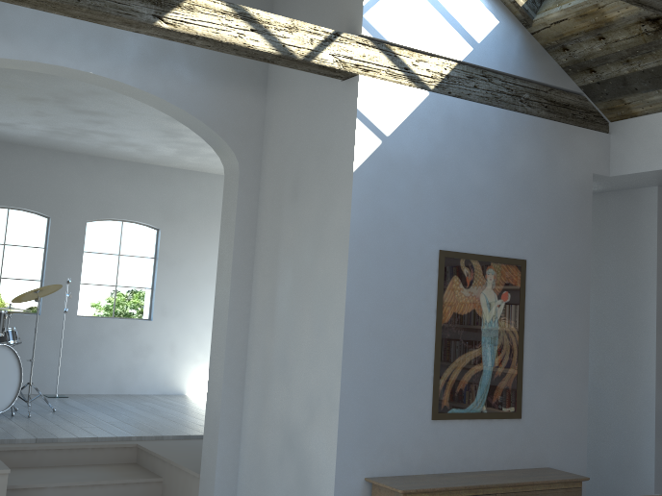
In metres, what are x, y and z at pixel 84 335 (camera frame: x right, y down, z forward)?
(-3.02, 1.07, 10.61)

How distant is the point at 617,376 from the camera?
263 inches

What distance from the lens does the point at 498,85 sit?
18.7 ft

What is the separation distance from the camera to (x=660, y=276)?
645cm

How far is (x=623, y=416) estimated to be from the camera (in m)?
6.58

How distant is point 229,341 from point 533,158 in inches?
96.9

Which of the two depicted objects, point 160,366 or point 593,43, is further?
point 160,366

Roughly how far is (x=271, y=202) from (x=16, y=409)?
430 centimetres

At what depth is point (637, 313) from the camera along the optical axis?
655 centimetres

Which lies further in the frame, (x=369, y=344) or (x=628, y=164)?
(x=628, y=164)

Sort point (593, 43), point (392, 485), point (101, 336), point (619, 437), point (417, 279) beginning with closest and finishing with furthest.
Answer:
point (392, 485) → point (417, 279) → point (593, 43) → point (619, 437) → point (101, 336)

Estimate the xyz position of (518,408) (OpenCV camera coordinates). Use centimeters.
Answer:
(123, 105, 564)

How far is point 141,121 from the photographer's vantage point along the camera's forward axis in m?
8.54

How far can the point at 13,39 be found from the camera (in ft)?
17.5

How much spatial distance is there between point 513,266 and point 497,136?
0.88m

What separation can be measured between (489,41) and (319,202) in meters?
1.61

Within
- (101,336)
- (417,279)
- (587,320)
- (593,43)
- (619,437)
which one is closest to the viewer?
(417,279)

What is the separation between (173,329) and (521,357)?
644cm

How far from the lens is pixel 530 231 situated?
228 inches

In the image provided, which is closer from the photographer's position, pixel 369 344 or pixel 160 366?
pixel 369 344

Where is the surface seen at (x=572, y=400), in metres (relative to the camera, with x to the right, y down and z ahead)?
(1.66, 1.05, 5.91)

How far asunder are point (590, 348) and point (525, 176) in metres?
1.90

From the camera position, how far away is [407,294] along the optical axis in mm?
5233
